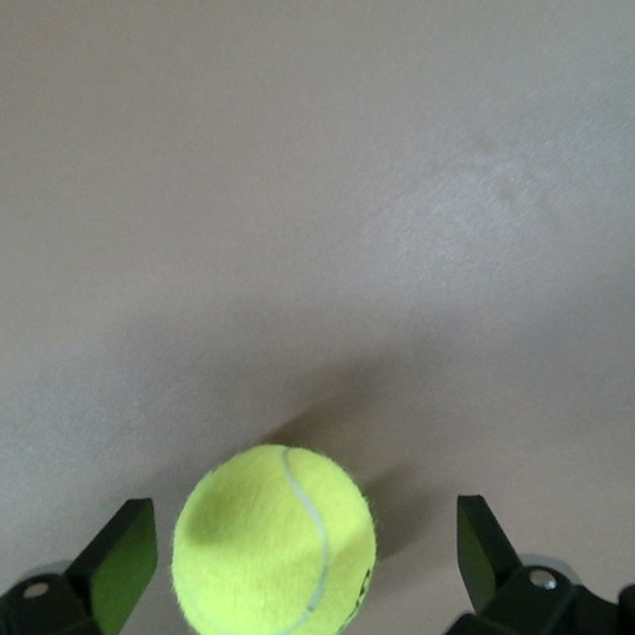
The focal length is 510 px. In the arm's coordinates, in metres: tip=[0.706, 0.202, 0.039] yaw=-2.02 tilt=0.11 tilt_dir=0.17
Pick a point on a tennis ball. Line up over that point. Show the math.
Tennis ball: at (275, 540)
Where the gripper would land: (306, 505)
Error right in the image ≈ -0.007 m
Error up in the image ≈ -0.006 m
Image right, in the arm's axes = (cos(yaw), sin(yaw)) = (cos(-2.02), sin(-2.02)) = (-0.434, -0.901)
Image up, in the arm's axes = (-sin(yaw), cos(yaw)) = (0.901, -0.434)
Move = error right × image right + error up × image up = -0.007 × (-0.434, -0.901) + (-0.006) × (0.901, -0.434) = (-0.002, 0.009) m
Goal = tip + move = (0.706, 0.202) + (-0.002, 0.009) = (0.704, 0.211) m
Length of the move = √((-0.002)² + 0.009²) = 0.009 m
Lined up already (within 0.02 m)? 0.009 < 0.02, so yes
